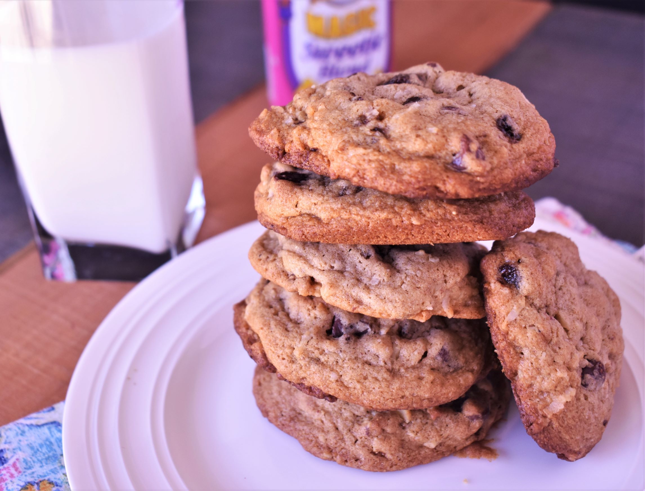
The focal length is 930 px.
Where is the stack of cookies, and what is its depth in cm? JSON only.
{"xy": [418, 276], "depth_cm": 25.1}
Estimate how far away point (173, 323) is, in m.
0.308
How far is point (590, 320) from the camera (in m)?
0.262
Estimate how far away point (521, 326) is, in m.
0.246
